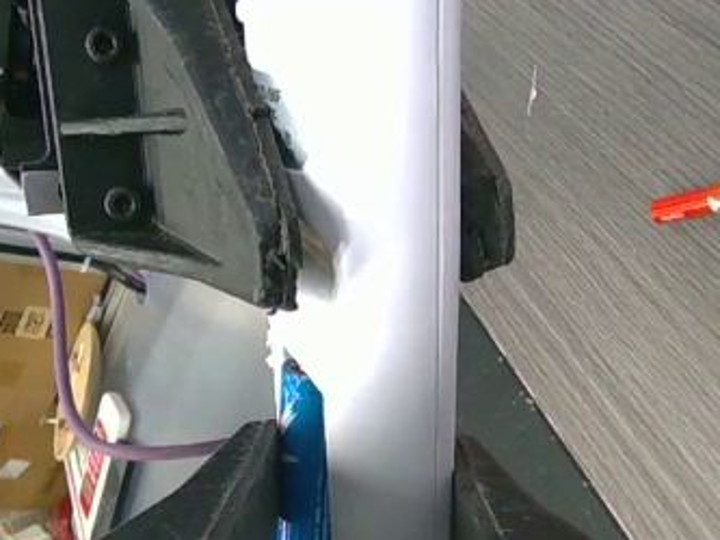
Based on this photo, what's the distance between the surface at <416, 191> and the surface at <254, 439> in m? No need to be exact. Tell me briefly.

Around 0.05 m, point to point.

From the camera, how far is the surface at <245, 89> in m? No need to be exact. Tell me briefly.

Somewhere near 0.12 m.

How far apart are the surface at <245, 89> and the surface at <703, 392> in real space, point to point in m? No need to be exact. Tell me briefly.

Estimated: 0.25 m.

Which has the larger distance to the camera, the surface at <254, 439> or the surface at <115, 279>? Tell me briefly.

Probably the surface at <115, 279>.

